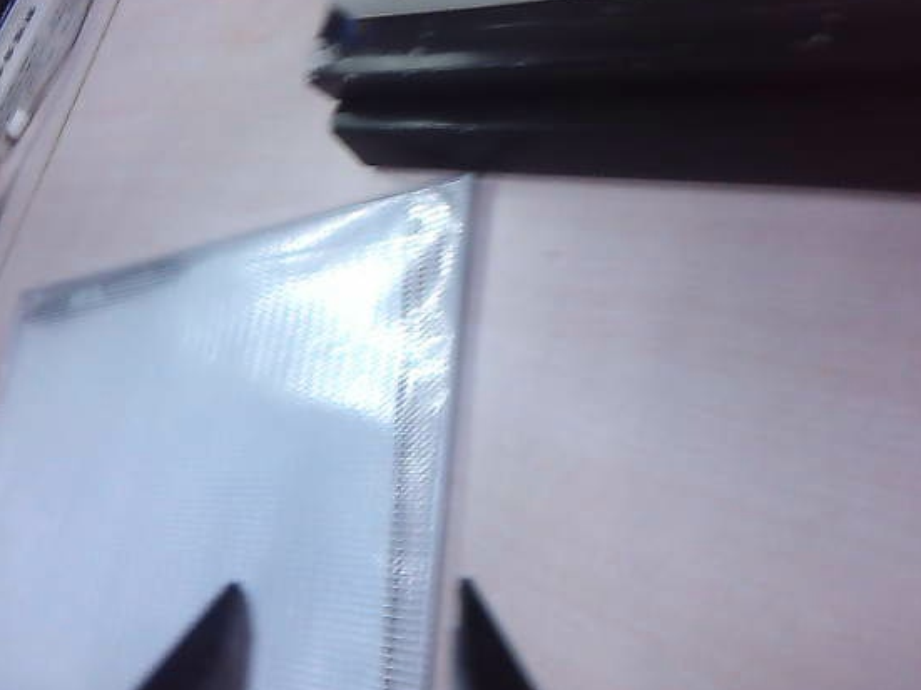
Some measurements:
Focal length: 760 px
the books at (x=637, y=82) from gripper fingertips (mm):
167
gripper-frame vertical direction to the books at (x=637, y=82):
up
